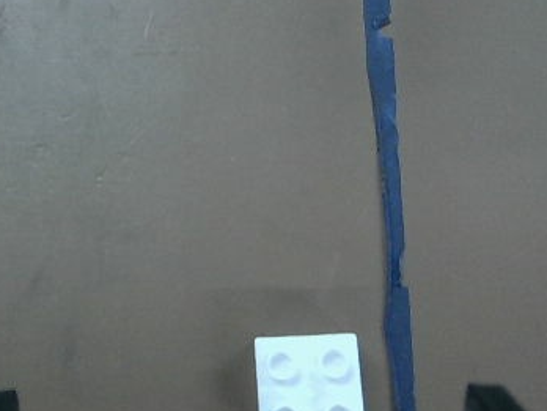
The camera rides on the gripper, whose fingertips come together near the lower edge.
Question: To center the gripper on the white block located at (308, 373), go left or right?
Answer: right

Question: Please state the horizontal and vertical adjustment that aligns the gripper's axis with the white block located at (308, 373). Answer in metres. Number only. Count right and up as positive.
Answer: (0.026, -0.020)

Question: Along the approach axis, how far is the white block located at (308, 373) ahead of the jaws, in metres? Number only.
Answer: 0.062

